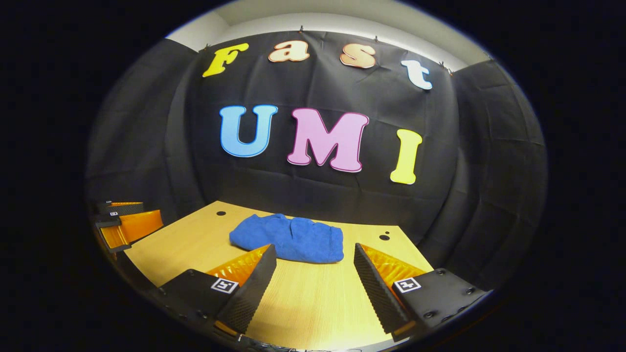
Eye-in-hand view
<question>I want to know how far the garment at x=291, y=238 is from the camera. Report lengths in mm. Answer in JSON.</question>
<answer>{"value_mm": 580}</answer>
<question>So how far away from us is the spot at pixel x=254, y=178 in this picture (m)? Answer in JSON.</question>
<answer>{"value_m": 0.796}</answer>
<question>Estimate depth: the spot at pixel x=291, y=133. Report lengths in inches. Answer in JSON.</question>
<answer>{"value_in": 28.2}</answer>
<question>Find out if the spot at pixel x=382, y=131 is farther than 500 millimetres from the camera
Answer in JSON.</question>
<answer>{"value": true}</answer>
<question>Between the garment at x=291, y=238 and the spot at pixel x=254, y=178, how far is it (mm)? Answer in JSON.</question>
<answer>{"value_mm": 418}</answer>
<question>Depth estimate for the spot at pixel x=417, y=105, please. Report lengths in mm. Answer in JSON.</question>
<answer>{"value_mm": 642}</answer>
